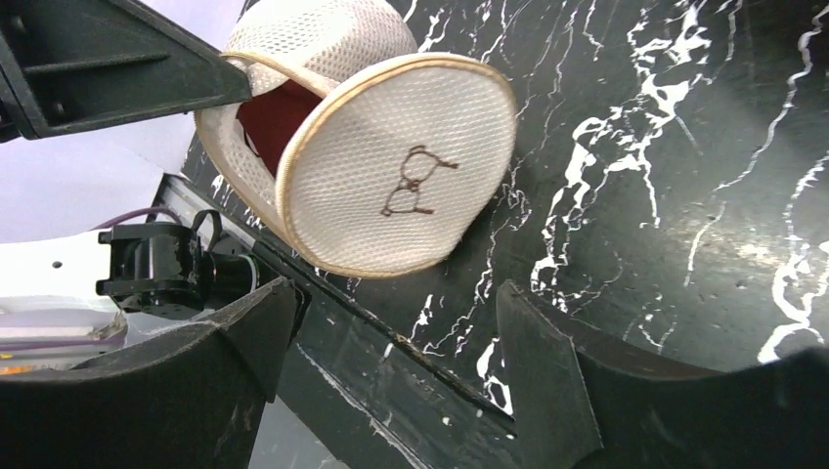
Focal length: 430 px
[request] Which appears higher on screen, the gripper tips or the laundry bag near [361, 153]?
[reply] the laundry bag near [361, 153]
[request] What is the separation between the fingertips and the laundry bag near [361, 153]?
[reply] 9.9 cm
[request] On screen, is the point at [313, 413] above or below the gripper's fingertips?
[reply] below
